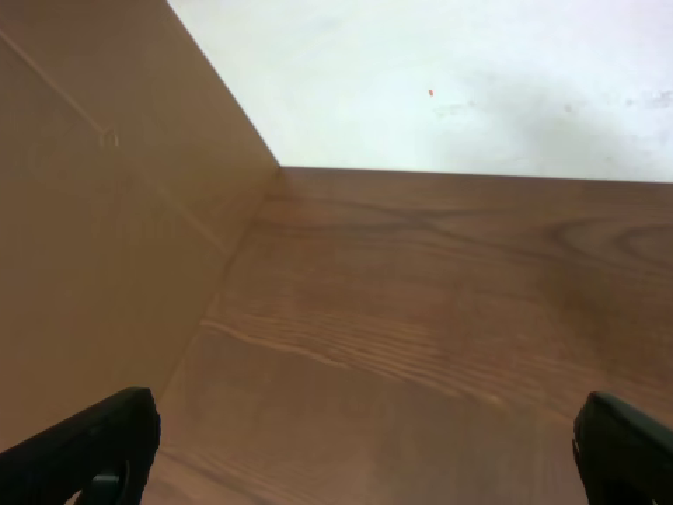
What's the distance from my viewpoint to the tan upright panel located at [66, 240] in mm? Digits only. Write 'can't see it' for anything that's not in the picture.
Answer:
598
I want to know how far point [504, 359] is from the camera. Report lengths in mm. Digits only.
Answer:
561
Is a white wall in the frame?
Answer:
Yes
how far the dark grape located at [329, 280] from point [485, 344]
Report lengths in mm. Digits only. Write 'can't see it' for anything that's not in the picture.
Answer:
can't see it
